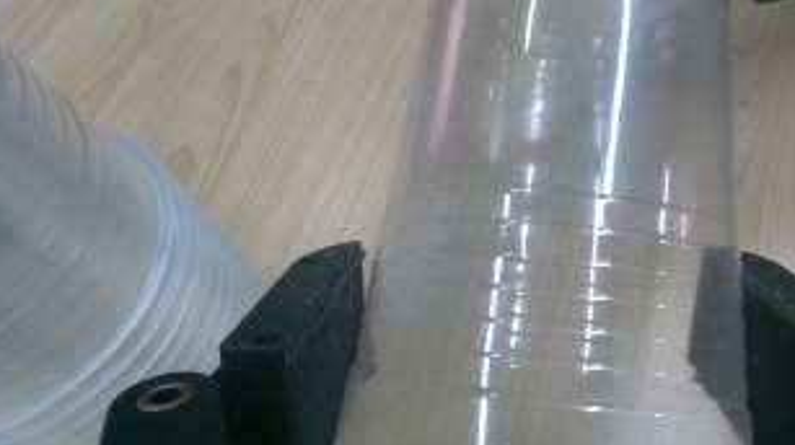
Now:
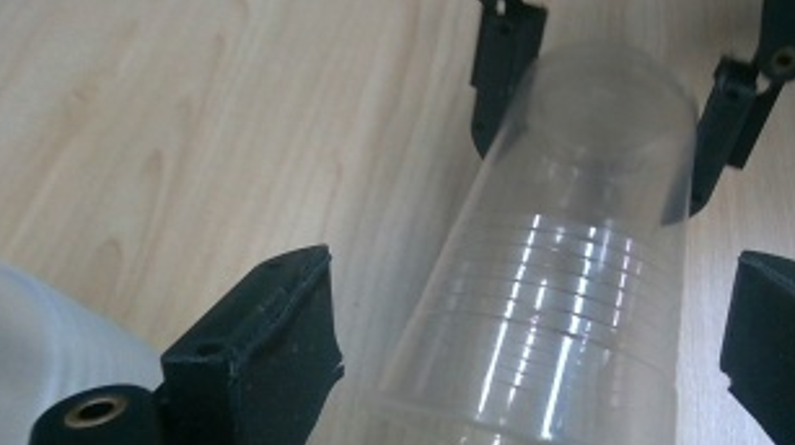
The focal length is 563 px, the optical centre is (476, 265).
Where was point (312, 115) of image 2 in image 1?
[399, 46]
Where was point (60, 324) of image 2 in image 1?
[172, 199]
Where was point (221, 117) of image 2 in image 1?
[304, 39]
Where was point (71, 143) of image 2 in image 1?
[148, 47]
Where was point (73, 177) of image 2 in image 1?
[149, 81]
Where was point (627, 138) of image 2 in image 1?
moved
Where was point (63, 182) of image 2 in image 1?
[138, 85]
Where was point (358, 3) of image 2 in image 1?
out of view
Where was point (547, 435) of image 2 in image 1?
moved
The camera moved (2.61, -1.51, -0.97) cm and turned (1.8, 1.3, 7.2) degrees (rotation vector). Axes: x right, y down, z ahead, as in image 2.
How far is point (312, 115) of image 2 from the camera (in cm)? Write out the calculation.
Match in image 1: (399, 46)
Lens distortion: small
Without the rotation = (399, 46) rotated by (-1.8, -1.3, -7.2) degrees = (361, 77)
Shift in x = 361 - 312 = 49 px
Pixels from centre = 361 - 476 = -115 px
Depth = (focal length * move right - pixels from centre * move ahead) / shift = (563 * 2.61 - (-115) * (-0.97)) / 49 = (1469.43 - 111.55) / 49 = 1357.88 / 49 = 27.7 cm
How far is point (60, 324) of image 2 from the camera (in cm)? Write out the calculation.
Match in image 1: (172, 199)
Lens distortion: small
Without the rotation = (172, 199) rotated by (-1.8, -1.3, -7.2) degrees = (151, 256)
Shift in x = 151 - 60 = 91 px
Pixels from centre = 151 - 476 = -325 px
Depth = (focal length * move right - pixels from centre * move ahead) / shift = (563 * 2.61 - (-325) * (-0.97)) / 91 = (1469.43 - 315.25) / 91 = 1154.18 / 91 = 12.7 cm
